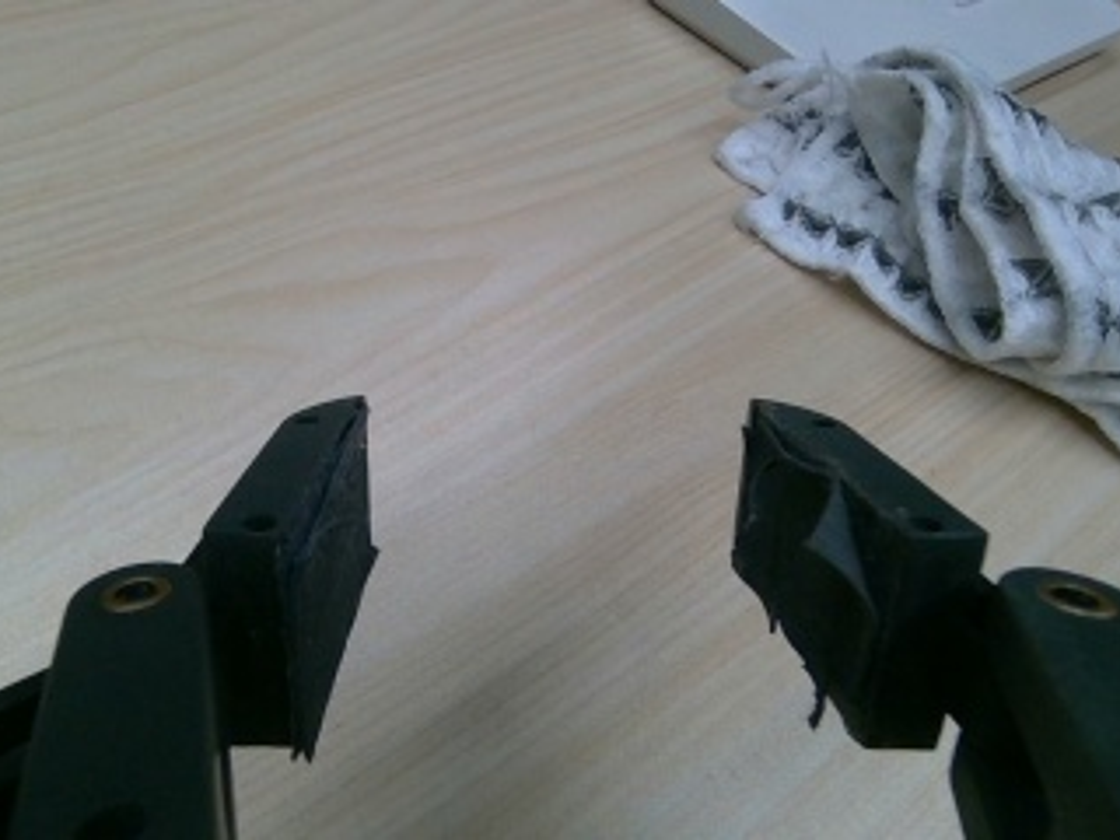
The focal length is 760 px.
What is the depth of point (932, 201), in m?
0.191
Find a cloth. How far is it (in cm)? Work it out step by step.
Position in the image: (1041, 253)
Edges: (947, 351), (1043, 118)
Span in the image = √((1043 − 947)² + (351 − 118)²) = 252 px
Real span ≈ 6.1 cm
Distance = focal length × real span ÷ span in the image = 760 × 6.1 ÷ 252 = 18.4 cm
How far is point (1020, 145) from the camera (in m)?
0.180
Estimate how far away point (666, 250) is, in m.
0.206
